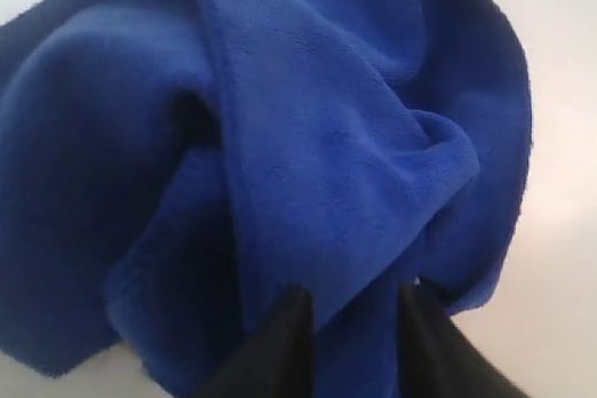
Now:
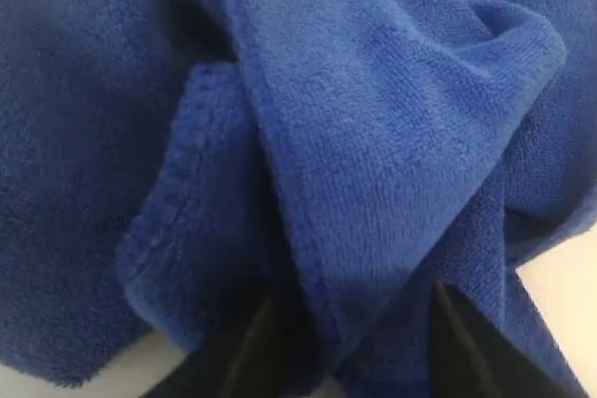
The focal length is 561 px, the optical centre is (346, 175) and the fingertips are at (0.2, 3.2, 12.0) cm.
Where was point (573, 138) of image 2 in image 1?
[482, 229]
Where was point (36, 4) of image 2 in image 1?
[84, 90]
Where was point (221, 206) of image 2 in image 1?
[190, 254]
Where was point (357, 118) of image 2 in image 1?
[304, 202]
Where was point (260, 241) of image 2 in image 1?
[216, 282]
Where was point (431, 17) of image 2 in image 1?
[382, 125]
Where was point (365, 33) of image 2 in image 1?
[325, 135]
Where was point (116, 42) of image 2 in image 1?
[137, 127]
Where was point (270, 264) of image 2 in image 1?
[221, 300]
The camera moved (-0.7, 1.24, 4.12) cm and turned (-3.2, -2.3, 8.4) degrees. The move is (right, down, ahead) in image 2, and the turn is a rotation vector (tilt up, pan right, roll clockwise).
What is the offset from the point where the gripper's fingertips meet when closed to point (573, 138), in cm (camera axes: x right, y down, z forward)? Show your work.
Same point in image 1: (482, 229)
Lens distortion: small
Corrected for the turn = (482, 229) rotated by (3.2, 2.3, -8.4) degrees = (510, 176)
Shift in x = 510 - 573 = -63 px
Pixels from centre = 510 - 346 = 164 px
Depth = (focal length * move right - pixels from centre * move ahead) / shift = (561 * (-0.7) - 164 * 4.12) / (-63) = (-392.7 - 675.68) / (-63) = -1068.38 / (-63) = 17.0 cm
Right of the camera = (x - centre x) * depth / focal length = (573 - 346) * 17.0 / 561 = 6.9 cm
Down from the camera = (y - centre y) * depth / focal length = (138 - 175) * 17.0 / 561 = -1.1 cm
Offset = (right, down, depth) - fingertips = (6.9, -1.1, 17.0) - (0.2, 3.2, 12.0) = (6.7, -4.3, 5.0) cm
If I closed now, would that point be between the fingertips? no
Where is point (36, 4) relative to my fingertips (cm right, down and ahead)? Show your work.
Same point in image 1: (84, 90)
Lens distortion: small
Corrected for the turn = (84, 90) rotated by (3.2, 2.3, -8.4) degrees = (97, 97)
Shift in y = 97 - 4 = 93 px
Pixels from centre = 97 - 175 = -78 px
Depth = (focal length * move down - pixels from centre * move ahead) / shift = (561 * 1.24 - (-78) * 4.12) / 93 = (695.64 - (-321.36)) / 93 = 1017 / 93 = 10.9 cm
Right of the camera = (x - centre x) * depth / focal length = (36 - 346) * 10.9 / 561 = -6.0 cm
Down from the camera = (y - centre y) * depth / focal length = (4 - 175) * 10.9 / 561 = -3.3 cm
Offset = (right, down, depth) - fingertips = (-6.0, -3.3, 10.9) - (0.2, 3.2, 12.0) = (-6.2, -6.5, -1.1) cm
If I closed now, would that point be between the fingertips? no
